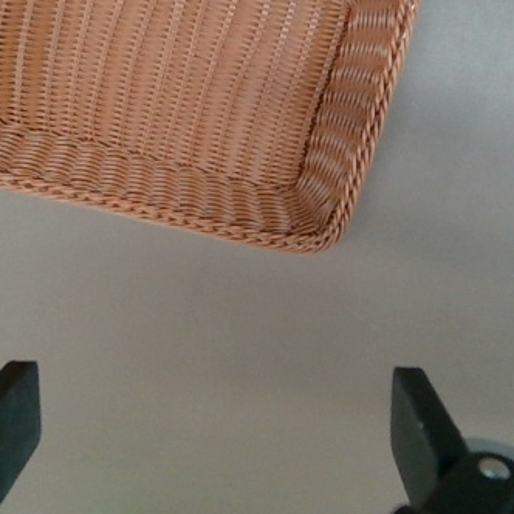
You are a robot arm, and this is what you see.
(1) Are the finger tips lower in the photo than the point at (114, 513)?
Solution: No.
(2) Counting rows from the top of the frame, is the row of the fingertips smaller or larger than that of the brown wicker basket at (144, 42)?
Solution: The row number is larger for the fingertips.
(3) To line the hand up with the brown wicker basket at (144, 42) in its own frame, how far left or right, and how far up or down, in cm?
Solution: It's 7.9 centimeters left and 13.8 centimeters up.
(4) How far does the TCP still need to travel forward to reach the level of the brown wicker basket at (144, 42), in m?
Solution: 0.334 meters or so.
